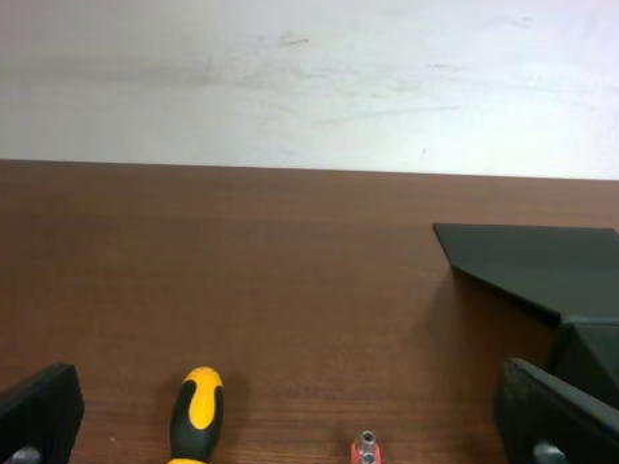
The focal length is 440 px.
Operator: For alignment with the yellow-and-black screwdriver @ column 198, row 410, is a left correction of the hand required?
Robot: Yes
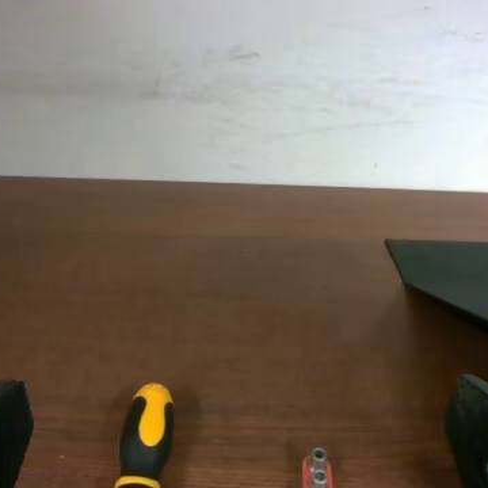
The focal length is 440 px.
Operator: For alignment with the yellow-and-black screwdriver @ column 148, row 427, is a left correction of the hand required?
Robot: Yes
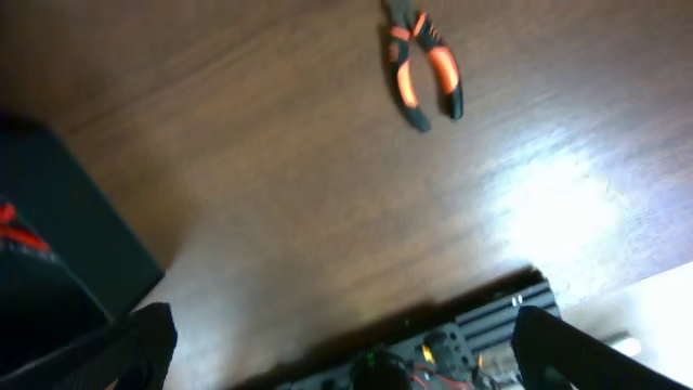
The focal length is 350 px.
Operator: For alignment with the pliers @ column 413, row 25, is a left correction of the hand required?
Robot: No
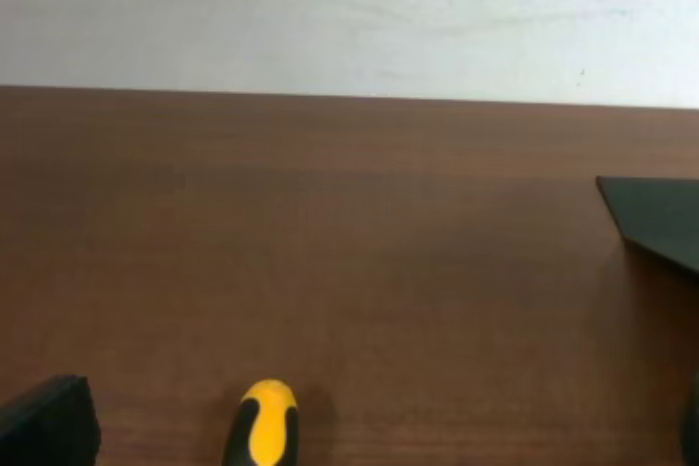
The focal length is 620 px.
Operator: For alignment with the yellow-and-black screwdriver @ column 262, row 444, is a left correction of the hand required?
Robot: Yes
